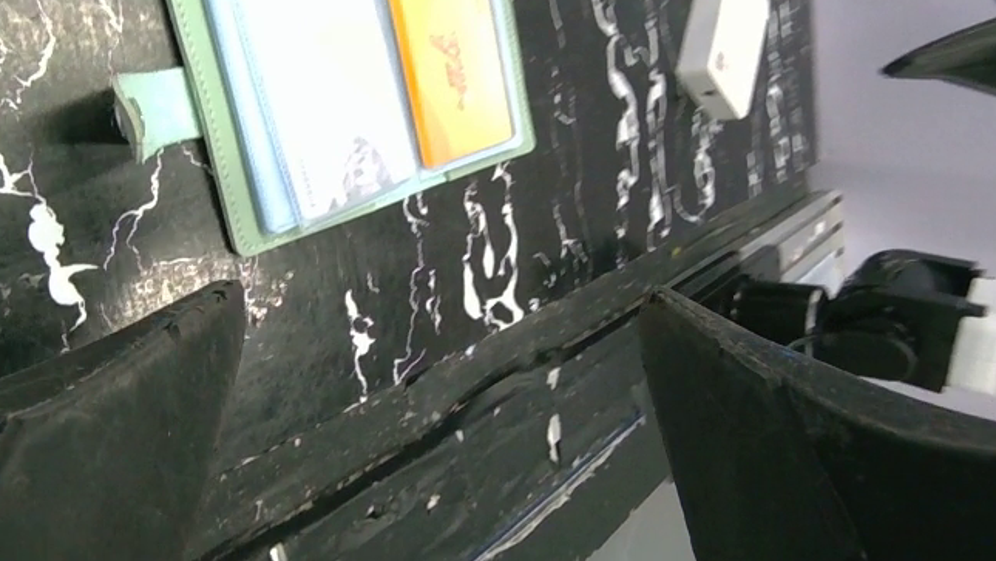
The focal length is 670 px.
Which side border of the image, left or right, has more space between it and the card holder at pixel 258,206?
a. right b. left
a
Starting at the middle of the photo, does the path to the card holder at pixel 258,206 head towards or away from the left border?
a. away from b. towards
b
